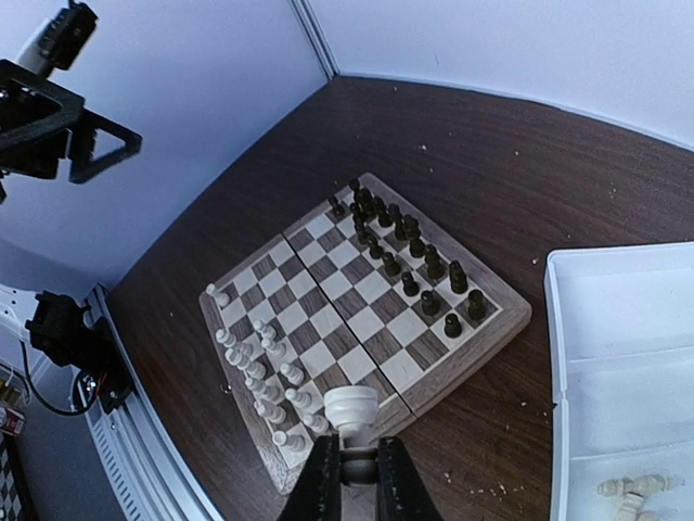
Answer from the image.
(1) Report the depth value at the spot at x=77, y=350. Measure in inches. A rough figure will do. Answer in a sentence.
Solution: The z-distance from the camera to the spot at x=77, y=350 is 16 inches.
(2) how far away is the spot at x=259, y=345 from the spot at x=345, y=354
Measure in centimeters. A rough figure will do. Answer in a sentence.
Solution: The distance separating the spot at x=345, y=354 and the spot at x=259, y=345 is roughly 10 centimeters.
